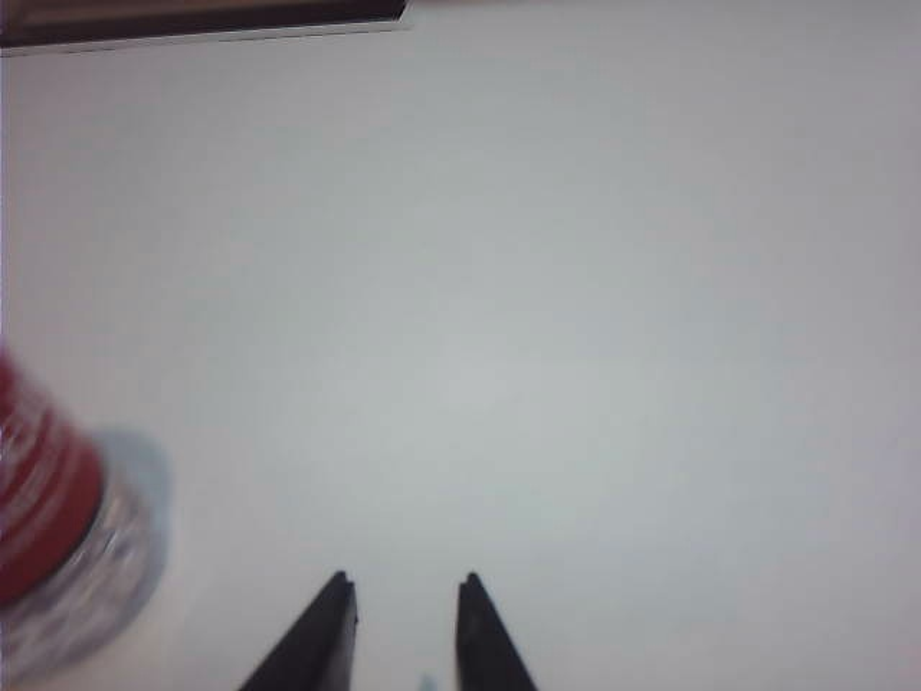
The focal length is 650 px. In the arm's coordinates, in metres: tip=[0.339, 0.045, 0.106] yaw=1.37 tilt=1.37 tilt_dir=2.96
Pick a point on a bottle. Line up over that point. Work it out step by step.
Bottle: pixel (43, 533)
Spot straight below the gripper: below the picture
Gap right in the picture ≈ -0.094 m
Gap up in the picture ≈ 0.035 m
Picture right, in the arm's axes = (cos(yaw), sin(yaw)) = (cos(1.37), sin(1.37)) = (0.199, 0.980)
Picture up, in the arm's axes = (-sin(yaw), cos(yaw)) = (-0.980, 0.199)
Move = gap right * picture right + gap up * picture up = -0.094 * (0.199, 0.980) + 0.035 * (-0.980, 0.199) = (-0.053, -0.085) m
New position = tip + move = (0.339, 0.045) + (-0.053, -0.085) = (0.286, -0.040) m
Length of the move = sqrt((-0.053)^2 + (-0.085)^2) = 0.100 m
Already lined up (within 0.02 m)? 0.100 >= 0.02, so no
